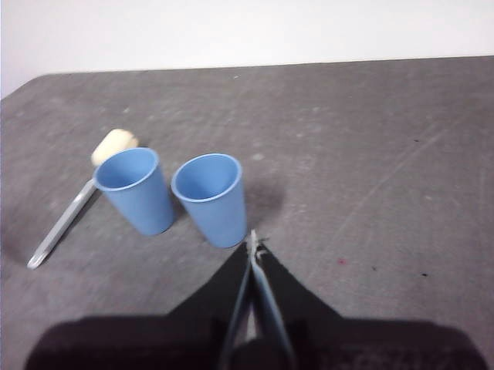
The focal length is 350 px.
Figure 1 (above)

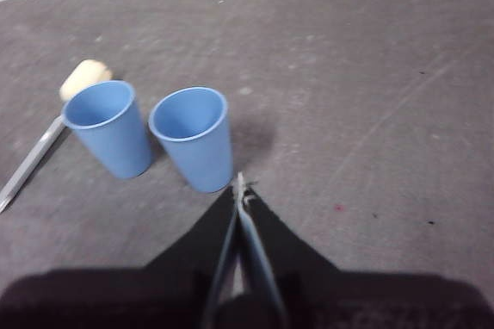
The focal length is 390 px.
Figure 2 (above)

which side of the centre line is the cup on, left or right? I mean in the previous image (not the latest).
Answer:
left
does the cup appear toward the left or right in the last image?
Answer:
left
